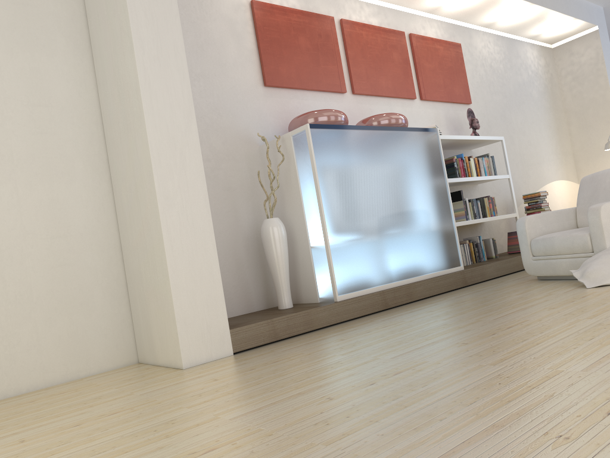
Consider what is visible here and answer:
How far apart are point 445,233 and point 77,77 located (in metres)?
3.38

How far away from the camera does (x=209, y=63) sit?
443 centimetres

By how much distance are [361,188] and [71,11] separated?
2.54 meters

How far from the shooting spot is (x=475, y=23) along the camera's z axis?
23.3ft

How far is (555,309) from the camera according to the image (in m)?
3.11

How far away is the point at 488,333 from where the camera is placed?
275 centimetres

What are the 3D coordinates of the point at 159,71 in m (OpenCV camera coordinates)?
(-0.92, -0.99, 3.35)

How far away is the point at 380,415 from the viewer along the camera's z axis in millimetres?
1731

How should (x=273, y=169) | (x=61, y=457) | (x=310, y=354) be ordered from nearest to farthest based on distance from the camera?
(x=61, y=457) < (x=310, y=354) < (x=273, y=169)

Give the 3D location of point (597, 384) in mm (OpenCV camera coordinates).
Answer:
(930, 493, 1678)

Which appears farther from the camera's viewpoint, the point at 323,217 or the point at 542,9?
the point at 542,9

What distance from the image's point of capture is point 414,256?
467 cm

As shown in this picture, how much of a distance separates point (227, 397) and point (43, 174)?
2154mm

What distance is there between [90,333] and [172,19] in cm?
215

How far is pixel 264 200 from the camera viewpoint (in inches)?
181

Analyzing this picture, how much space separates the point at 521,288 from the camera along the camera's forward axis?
169 inches

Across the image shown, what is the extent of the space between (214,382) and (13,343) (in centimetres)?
148

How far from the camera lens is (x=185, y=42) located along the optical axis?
4.32 metres

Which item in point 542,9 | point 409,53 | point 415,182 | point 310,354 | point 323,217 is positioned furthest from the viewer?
point 542,9

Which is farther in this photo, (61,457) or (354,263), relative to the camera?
(354,263)

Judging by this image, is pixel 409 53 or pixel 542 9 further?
pixel 542 9

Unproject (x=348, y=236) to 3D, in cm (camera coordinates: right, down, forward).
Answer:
(35, 6, 421)

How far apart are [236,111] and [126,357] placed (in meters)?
2.18
